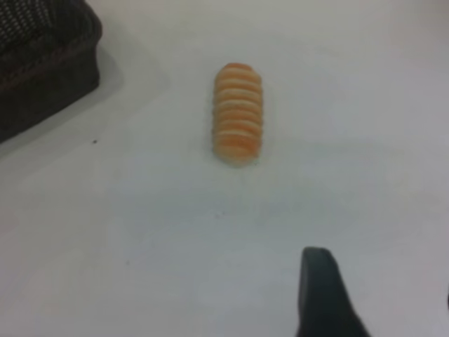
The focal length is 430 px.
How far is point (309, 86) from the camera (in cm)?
59.1
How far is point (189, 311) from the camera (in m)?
0.447
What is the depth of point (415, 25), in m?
0.639
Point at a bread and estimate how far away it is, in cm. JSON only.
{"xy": [239, 111], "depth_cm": 52.0}
